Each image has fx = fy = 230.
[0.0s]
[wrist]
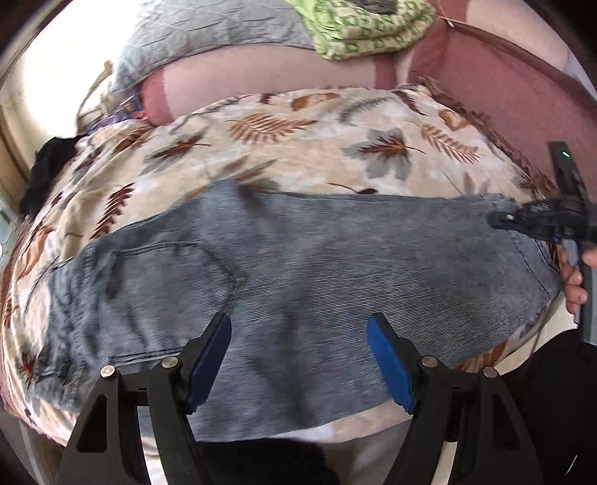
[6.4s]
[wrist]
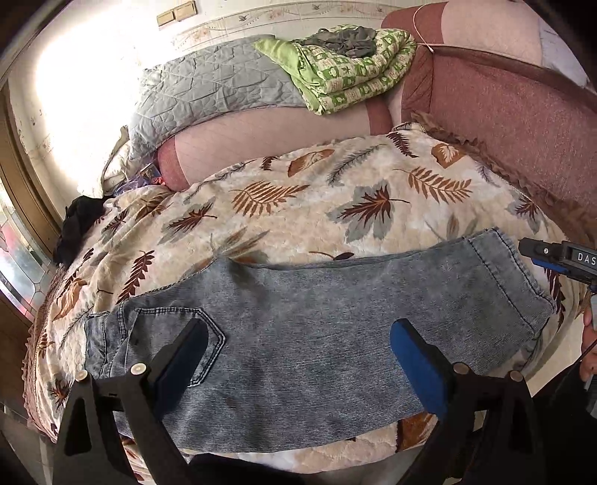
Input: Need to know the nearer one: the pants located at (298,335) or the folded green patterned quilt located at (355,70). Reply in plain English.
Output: Going with the pants.
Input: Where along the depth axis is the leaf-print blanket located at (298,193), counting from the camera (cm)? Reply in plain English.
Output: I'd say 44.4cm.
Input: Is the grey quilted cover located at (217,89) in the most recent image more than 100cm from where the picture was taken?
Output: Nope
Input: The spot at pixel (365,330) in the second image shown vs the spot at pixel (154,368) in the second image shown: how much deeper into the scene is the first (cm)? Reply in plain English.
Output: Something like 15.2cm.
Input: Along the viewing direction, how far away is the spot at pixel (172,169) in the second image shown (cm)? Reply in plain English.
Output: The camera is 62.7cm from the spot at pixel (172,169) in the second image shown.
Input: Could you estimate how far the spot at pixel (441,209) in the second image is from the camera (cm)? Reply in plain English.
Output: It's 33.8cm away.
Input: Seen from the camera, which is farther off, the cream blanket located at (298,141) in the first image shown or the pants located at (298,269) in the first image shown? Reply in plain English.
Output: The cream blanket is deeper.
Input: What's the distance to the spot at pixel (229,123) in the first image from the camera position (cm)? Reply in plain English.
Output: Looks like 40.2cm.
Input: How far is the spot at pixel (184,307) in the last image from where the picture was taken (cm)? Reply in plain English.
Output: It's roughly 26.0cm from the lens.
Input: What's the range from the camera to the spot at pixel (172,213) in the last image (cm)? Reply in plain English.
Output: 52.3cm or so.
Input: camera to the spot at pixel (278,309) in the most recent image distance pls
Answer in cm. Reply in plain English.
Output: Roughly 25.8cm from the viewpoint.
